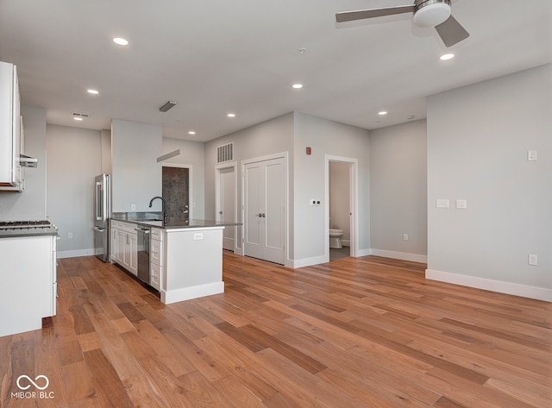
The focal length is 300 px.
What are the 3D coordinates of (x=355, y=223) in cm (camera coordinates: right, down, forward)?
(173, 43, 645)

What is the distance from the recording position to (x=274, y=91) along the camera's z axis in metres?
4.40

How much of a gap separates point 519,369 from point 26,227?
5.01 meters

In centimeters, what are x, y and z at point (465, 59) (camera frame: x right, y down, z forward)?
(220, -167, 345)

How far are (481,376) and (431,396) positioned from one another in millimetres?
499

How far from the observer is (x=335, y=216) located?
8211 millimetres

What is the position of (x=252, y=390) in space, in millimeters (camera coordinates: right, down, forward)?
(-149, 1173, 1870)

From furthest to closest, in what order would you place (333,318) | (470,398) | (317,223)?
(317,223), (333,318), (470,398)

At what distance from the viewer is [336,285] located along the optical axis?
429 cm

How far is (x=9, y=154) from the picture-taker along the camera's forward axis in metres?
2.66

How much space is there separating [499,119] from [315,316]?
3.54 metres

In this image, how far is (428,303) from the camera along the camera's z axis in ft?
11.5

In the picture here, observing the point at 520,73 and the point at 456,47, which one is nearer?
the point at 456,47

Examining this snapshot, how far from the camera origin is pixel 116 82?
160 inches

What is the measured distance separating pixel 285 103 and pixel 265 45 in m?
1.88

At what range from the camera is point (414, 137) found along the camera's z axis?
5.96m

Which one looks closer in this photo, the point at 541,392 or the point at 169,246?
the point at 541,392

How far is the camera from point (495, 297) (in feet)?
12.2

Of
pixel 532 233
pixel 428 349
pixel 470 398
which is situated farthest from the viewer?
pixel 532 233

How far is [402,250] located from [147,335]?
5162 millimetres

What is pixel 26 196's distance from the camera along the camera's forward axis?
4949mm

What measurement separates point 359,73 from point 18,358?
4.43m

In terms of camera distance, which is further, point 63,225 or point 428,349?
point 63,225
